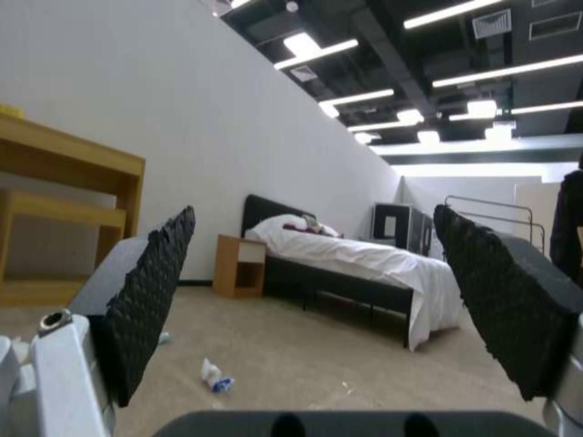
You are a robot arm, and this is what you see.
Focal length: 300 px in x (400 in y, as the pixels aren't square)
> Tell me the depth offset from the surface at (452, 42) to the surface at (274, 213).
-1.91m
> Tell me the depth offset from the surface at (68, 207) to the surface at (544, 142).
5.09m
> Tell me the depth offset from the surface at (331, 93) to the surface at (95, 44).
-5.42m
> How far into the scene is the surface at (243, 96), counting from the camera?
3.30m
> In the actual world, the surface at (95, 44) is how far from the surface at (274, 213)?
2.12m
